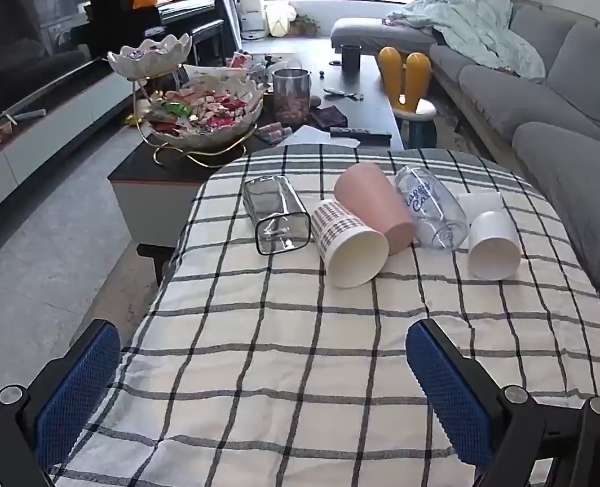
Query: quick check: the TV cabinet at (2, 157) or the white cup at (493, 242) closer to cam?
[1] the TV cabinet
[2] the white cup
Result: [2] the white cup
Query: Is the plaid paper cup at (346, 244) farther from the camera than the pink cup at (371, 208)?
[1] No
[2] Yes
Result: [1] No
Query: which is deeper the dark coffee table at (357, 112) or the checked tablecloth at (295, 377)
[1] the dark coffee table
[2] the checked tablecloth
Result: [1] the dark coffee table
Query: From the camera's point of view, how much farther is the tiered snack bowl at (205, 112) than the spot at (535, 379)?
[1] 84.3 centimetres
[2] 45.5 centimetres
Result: [2] 45.5 centimetres
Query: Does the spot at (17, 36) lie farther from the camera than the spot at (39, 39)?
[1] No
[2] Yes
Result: [1] No
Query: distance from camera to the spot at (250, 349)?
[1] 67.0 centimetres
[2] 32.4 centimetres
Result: [2] 32.4 centimetres
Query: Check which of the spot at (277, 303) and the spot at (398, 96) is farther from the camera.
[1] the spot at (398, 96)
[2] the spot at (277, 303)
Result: [1] the spot at (398, 96)
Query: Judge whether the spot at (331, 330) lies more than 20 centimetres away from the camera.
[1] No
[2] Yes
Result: [2] Yes
